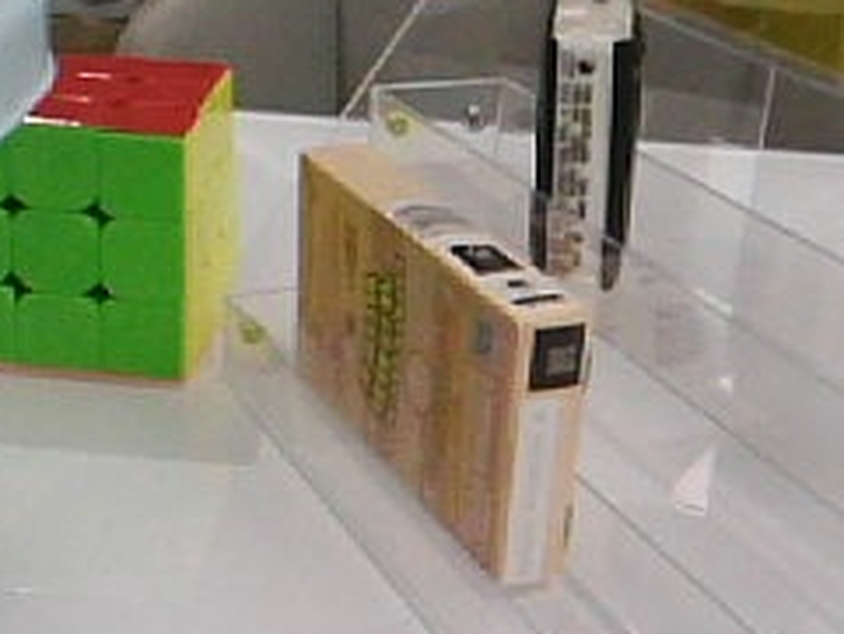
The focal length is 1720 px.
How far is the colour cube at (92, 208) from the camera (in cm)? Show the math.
Actual size ≈ 11.4 cm
Edge pixels: (92, 57), (92, 369)
Size in the image = 369 - 57 = 312 px
Depth = focal length × actual size / size in the image = 1720 × 11.4 / 312 = 62.8 cm
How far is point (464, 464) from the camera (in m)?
0.49
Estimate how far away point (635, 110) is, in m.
0.48
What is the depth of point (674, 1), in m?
0.52
